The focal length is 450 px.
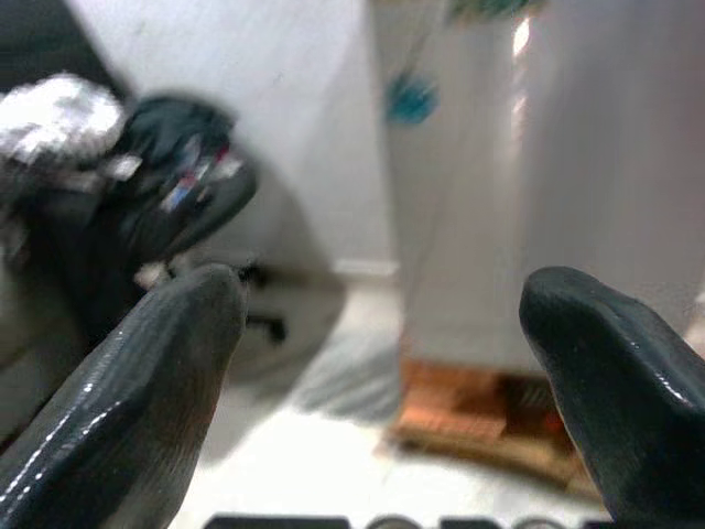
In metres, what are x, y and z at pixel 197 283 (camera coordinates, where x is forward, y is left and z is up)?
(0.084, 0.030, -0.004)

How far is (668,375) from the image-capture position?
0.063 meters

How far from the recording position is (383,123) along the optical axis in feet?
2.010

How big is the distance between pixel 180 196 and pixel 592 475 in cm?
101.4

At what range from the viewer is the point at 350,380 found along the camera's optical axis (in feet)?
3.709

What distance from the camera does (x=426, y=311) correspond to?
801mm

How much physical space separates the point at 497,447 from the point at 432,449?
136mm

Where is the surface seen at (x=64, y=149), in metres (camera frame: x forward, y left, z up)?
(0.909, 0.603, 0.239)

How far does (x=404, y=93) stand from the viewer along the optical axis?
1.900ft

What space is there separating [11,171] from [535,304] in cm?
102.6

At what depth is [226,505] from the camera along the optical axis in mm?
916

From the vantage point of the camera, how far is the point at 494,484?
86.6 centimetres

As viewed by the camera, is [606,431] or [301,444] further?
[301,444]

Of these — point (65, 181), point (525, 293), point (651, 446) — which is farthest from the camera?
point (65, 181)

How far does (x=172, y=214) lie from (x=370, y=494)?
0.708 metres

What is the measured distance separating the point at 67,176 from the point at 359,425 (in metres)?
0.806

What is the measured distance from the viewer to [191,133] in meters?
1.084

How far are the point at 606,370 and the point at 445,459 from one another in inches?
37.07

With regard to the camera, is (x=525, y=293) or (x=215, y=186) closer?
(x=525, y=293)

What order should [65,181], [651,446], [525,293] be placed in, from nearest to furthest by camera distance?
1. [651,446]
2. [525,293]
3. [65,181]

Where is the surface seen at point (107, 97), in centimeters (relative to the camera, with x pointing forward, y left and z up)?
(116.9, 66.1, 44.4)

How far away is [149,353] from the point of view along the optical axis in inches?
2.54

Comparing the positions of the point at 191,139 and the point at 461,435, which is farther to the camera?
the point at 191,139
